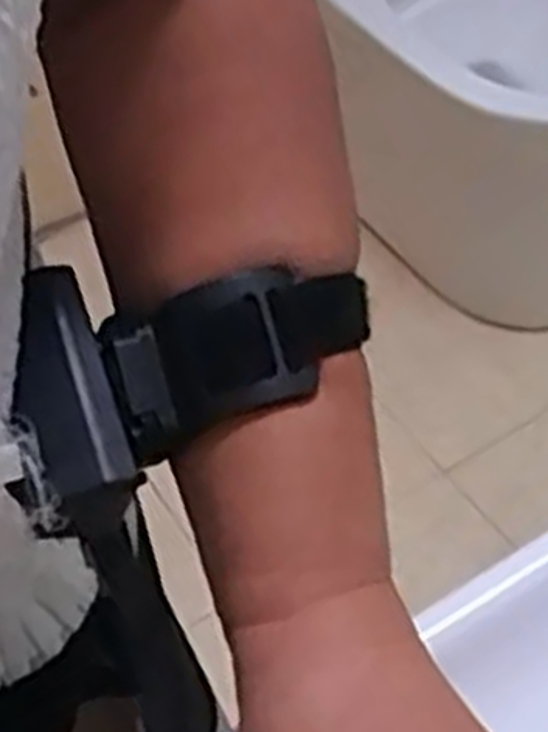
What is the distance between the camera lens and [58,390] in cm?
31.9

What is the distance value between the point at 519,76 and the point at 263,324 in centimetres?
131.9

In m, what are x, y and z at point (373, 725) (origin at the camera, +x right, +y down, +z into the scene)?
(0.024, 0.084, 0.281)

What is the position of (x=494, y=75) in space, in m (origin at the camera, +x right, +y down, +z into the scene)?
(0.294, -0.388, 1.546)

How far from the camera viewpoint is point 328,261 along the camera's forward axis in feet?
1.061

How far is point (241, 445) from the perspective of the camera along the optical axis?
1.005 feet

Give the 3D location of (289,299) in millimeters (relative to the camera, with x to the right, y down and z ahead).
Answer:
(4, -18, 313)

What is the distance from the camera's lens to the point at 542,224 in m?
1.523

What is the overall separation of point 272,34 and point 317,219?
2.08 inches

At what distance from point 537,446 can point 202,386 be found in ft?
3.882

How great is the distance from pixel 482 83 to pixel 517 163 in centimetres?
12.0

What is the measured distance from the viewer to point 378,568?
30.9cm

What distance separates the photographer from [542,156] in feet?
4.931

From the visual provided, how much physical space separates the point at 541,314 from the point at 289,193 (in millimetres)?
1282

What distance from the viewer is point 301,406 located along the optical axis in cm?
30.8

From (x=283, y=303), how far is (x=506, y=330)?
128.3 cm

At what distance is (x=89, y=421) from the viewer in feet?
1.038

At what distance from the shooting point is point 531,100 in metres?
1.500
